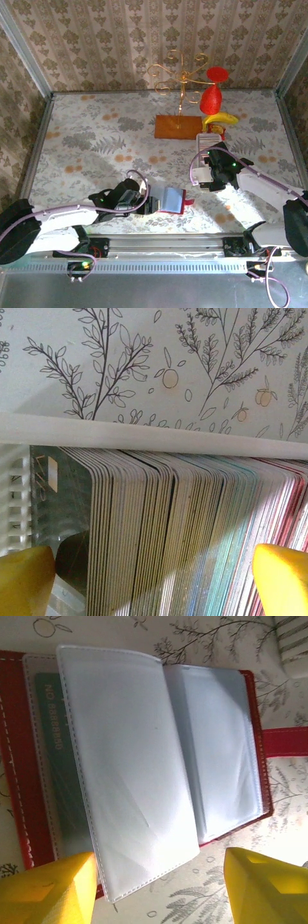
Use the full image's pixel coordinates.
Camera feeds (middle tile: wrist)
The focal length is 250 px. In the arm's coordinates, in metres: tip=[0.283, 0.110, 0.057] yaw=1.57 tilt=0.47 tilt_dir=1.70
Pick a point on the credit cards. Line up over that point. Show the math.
Credit cards: at (200, 527)
Spot straight below the gripper: (154, 557)
Offset right in the image ≈ 0.012 m
Offset up in the image ≈ 0.016 m
Image right, in the arm's axes = (cos(yaw), sin(yaw)) = (cos(1.57), sin(1.57)) = (0.001, 1.000)
Image up, in the arm's axes = (-sin(yaw), cos(yaw)) = (-1.000, 0.001)
Move = offset right · image right + offset up · image up = 0.012 · (0.001, 1.000) + 0.016 · (-1.000, 0.001) = (-0.016, 0.012) m
Target = tip + move = (0.283, 0.110) + (-0.016, 0.012) = (0.267, 0.122) m
Length of the move = √((-0.016)² + 0.012²) = 0.02000 m
Lined up before moving (within 0.02 m)? 0.02000 ≥ 0.02, so no
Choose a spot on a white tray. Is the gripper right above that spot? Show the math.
White tray: at (137, 433)
Spot straight below the gripper: (154, 557)
Offset right in the image ≈ -0.003 m
Offset up in the image ≈ 0.047 m
Image right, in the arm's axes = (cos(yaw), sin(yaw)) = (cos(1.57), sin(1.57)) = (0.001, 1.000)
Image up, in the arm's axes = (-sin(yaw), cos(yaw)) = (-1.000, 0.001)
Move = offset right · image right + offset up · image up = -0.003 · (0.001, 1.000) + 0.047 · (-1.000, 0.001) = (-0.047, -0.003) m
Target = tip + move = (0.283, 0.110) + (-0.047, -0.003) = (0.236, 0.107) m
Length of the move = √((-0.047)² + (-0.003)²) = 0.047 m
Lined up (within 0.02 m)? 0.047 ≥ 0.02, so no
